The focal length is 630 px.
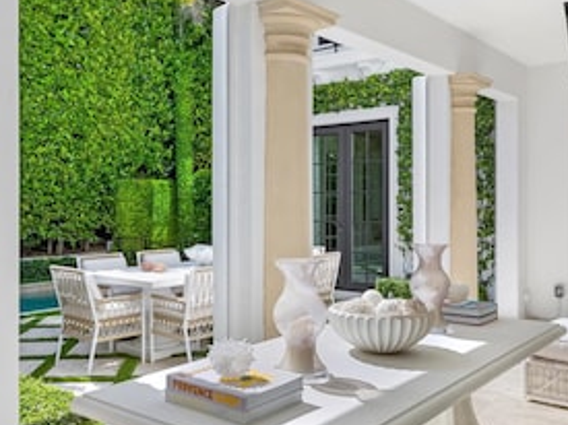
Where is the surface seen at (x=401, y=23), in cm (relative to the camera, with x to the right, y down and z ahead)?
(82, -133, 449)

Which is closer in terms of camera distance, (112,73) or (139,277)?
(139,277)

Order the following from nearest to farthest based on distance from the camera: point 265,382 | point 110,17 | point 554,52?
1. point 265,382
2. point 554,52
3. point 110,17

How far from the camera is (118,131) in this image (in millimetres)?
8285

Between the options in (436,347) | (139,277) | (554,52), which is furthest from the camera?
(554,52)

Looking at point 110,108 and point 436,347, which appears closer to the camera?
point 436,347

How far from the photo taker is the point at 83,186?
8095 millimetres

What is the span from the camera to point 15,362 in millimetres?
2169

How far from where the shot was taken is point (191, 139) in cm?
890

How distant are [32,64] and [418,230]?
4952 mm

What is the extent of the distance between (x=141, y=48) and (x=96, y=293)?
487 centimetres

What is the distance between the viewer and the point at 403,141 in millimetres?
7484

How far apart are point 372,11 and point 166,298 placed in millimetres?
2550

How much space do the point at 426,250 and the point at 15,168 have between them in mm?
1507

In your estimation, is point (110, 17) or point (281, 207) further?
point (110, 17)

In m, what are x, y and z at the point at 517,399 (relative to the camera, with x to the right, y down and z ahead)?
(1.44, 1.15, 3.95)

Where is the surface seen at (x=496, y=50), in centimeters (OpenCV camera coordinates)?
(200, -153, 605)

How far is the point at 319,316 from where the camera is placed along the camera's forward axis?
73.8 inches

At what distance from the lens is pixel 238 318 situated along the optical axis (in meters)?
3.20

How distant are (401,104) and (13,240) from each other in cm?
600

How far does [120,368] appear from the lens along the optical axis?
4.63 m

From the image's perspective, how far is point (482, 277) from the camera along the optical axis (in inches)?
271

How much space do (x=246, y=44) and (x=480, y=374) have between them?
6.82 feet
